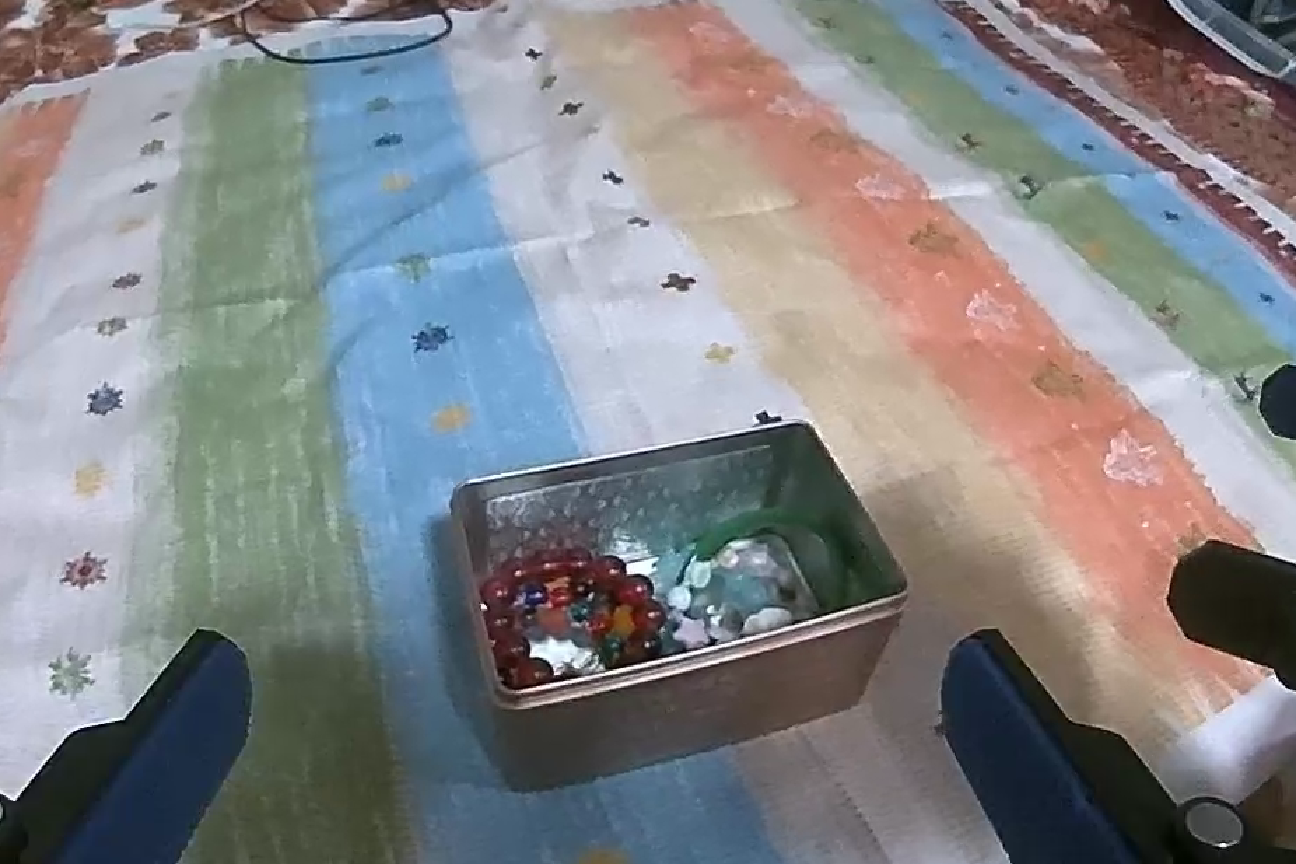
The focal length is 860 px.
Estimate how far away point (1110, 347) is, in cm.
46.7
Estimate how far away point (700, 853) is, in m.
0.259
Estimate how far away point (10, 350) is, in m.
0.436
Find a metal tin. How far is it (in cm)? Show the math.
Position in the image: (637, 506)
Edges: (656, 447), (713, 747)
Size in the image = sqrt((713 - 656)^2 + (747 - 447)^2) = 305 px
Physical size ≈ 11.2 cm
Distance = focal length * physical size / size in the image = 860 * 11.2 / 305 = 31.6 cm
